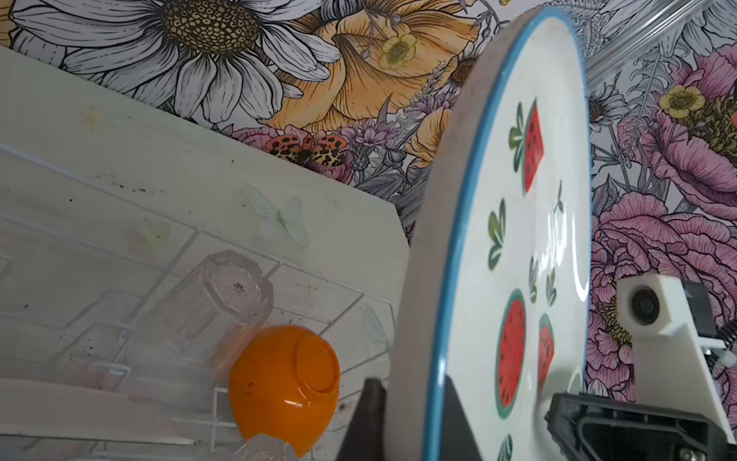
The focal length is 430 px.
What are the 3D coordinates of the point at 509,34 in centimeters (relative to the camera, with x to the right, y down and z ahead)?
(3.7, -4.8, 10.4)

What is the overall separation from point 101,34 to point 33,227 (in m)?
0.217

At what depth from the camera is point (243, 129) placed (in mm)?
661

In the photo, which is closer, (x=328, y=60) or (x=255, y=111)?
(x=328, y=60)

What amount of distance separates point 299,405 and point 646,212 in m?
0.616

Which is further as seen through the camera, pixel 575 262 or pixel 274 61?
pixel 274 61

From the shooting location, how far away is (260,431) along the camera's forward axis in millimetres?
417

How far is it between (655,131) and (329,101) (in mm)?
562

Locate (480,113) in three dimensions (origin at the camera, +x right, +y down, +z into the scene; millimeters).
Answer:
(23, -23, 85)

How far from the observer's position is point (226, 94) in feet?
1.957

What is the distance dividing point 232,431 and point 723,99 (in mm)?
815

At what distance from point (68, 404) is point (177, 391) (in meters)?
0.212

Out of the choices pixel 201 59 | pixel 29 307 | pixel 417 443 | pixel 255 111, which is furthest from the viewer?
pixel 255 111

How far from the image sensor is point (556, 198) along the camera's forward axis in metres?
0.199

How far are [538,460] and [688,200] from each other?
0.640 meters

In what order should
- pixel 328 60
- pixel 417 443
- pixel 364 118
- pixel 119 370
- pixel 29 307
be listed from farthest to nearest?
pixel 364 118, pixel 328 60, pixel 119 370, pixel 29 307, pixel 417 443

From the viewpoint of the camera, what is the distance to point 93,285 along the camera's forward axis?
411 mm

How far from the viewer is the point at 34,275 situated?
382 mm

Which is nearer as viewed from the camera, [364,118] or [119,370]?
[119,370]

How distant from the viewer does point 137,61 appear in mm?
522

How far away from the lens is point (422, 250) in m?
0.078

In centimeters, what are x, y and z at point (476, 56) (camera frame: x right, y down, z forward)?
(17.9, -27.0, 66.8)

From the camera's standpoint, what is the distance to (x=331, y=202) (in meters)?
0.758
